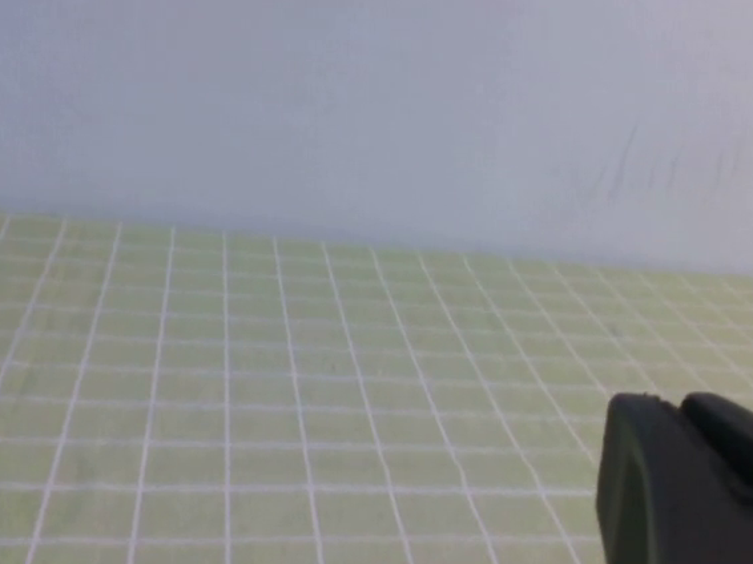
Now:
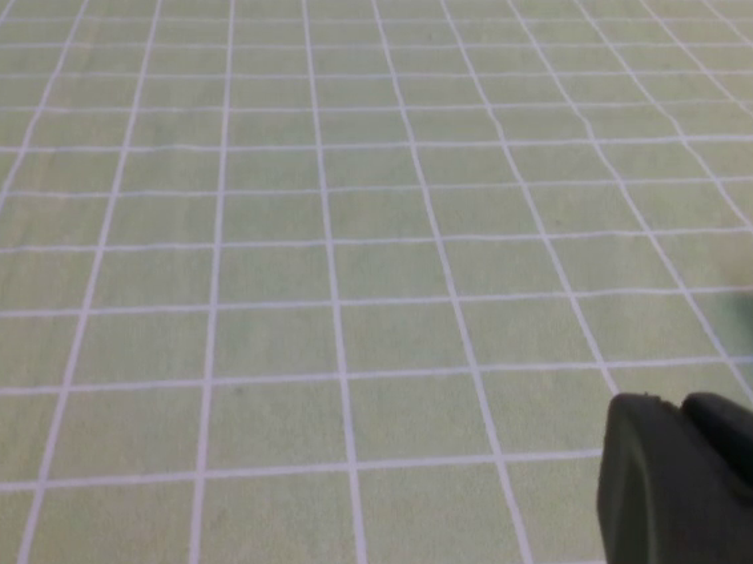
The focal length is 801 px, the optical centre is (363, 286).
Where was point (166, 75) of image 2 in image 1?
[95, 400]
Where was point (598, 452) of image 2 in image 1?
out of view
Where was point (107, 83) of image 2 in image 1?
[39, 408]
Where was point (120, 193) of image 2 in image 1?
[40, 538]
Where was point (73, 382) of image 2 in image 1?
out of view
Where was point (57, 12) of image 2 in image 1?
[0, 325]
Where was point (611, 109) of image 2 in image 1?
[482, 454]
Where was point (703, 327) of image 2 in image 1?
out of view
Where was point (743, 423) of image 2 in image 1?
on the gripper
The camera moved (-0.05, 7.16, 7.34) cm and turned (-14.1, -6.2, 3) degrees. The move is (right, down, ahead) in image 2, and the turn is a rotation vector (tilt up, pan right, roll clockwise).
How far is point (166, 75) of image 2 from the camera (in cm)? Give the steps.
Same point in image 1: (95, 400)
Lens distortion: small
Without the rotation = (95, 400) rotated by (14.1, 6.2, -3) degrees = (191, 212)
Parallax in y = 212 − 75 = 137 px
Pixels from centre = 212 − 286 = -74 px
Depth = (focal length × move down − pixels from centre × move ahead) ÷ parallax = (801 × 7.16 − (-74) × 7.34) ÷ 137 = (5735.16 − (-543.16)) ÷ 137 = 6278.32 ÷ 137 = 45.8 cm
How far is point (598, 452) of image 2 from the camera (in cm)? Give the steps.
Same point in image 1: out of view, so can't triangulate
Depth by eye ≈ 26.3 cm
